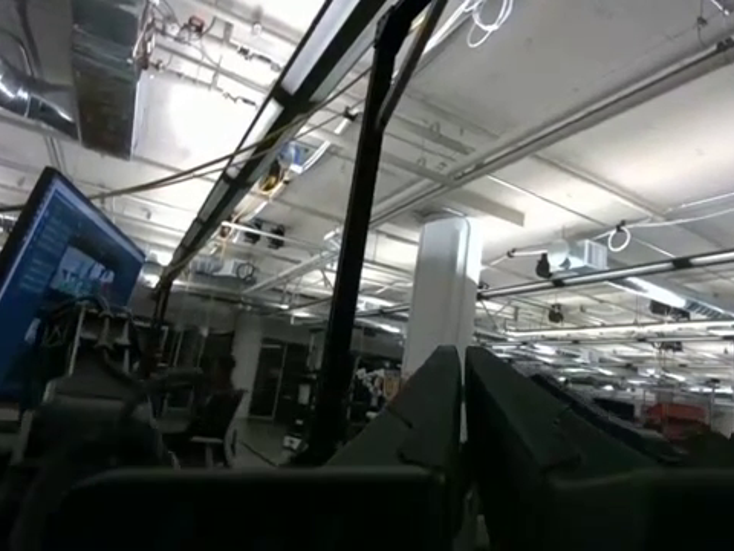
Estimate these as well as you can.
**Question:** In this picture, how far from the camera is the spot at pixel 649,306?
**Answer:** It's 16.3 ft away.

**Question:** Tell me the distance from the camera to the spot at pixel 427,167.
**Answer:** I'd say 11.5 ft.

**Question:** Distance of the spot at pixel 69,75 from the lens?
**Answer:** I'd estimate 12.5 ft.

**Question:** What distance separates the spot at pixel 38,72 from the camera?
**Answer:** I'd estimate 12.6 ft.

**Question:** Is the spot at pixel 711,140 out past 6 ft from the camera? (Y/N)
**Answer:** Y.

